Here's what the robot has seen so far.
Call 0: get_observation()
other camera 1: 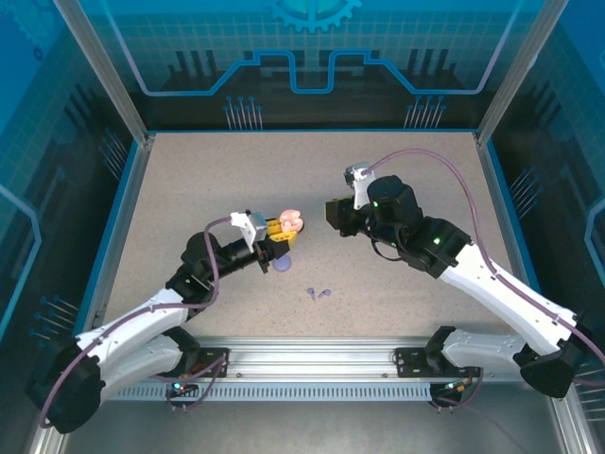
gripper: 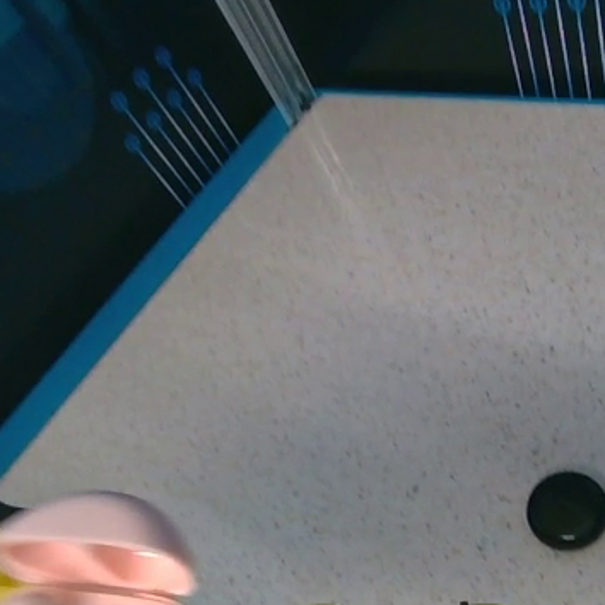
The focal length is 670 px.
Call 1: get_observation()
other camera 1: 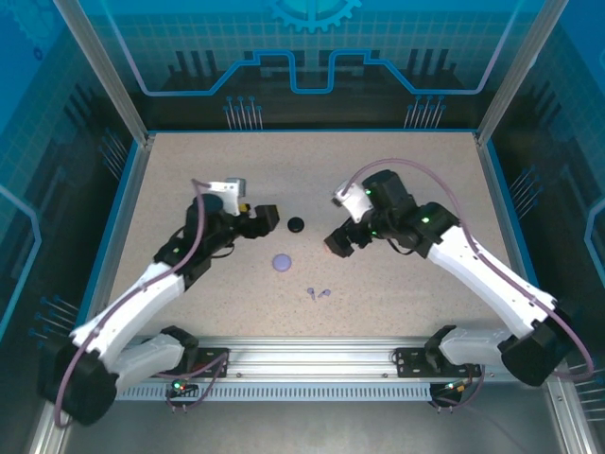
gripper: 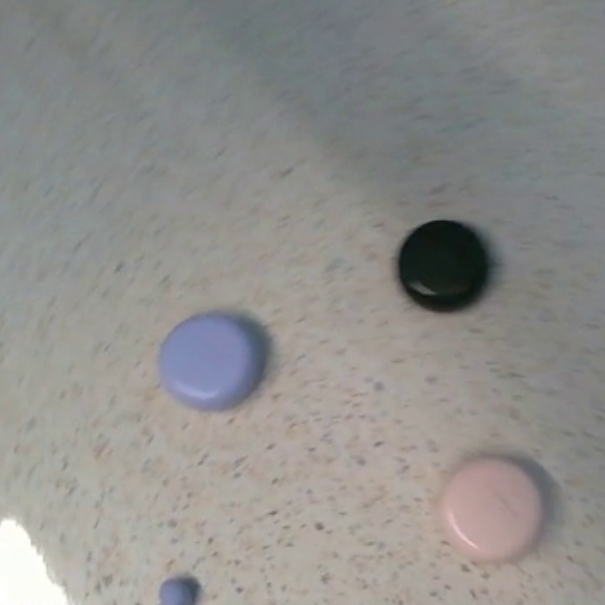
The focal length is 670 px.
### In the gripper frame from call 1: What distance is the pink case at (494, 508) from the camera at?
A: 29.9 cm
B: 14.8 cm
A

